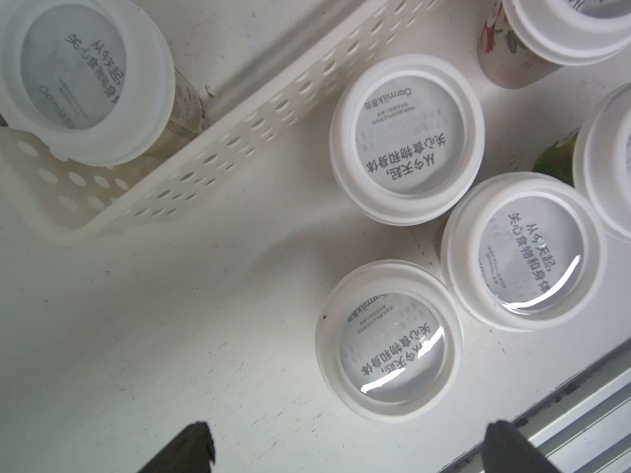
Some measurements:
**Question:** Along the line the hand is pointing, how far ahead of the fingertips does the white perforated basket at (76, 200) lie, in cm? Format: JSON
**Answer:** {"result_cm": 8.7}

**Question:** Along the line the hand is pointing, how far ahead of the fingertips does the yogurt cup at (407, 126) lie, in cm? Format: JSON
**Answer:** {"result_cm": 9.9}

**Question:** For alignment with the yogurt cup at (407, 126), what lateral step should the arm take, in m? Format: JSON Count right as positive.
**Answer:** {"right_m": 0.026}

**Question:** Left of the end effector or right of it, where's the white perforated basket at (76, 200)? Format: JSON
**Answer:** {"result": "left"}

